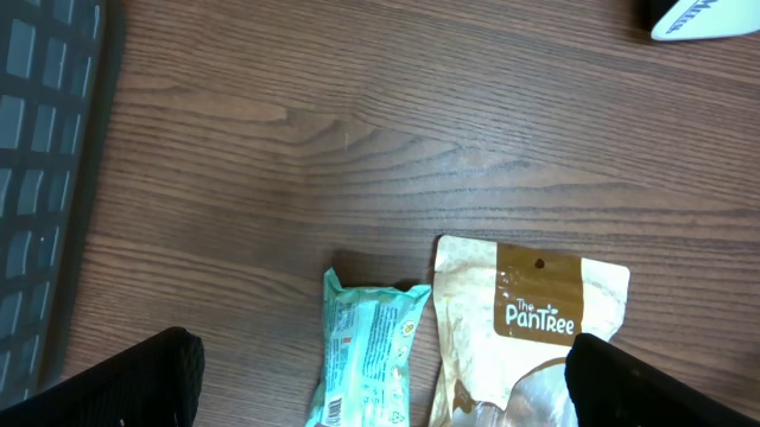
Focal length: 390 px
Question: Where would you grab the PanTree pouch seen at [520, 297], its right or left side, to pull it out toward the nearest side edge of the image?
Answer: right

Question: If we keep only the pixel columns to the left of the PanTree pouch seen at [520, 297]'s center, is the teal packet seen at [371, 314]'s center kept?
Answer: yes

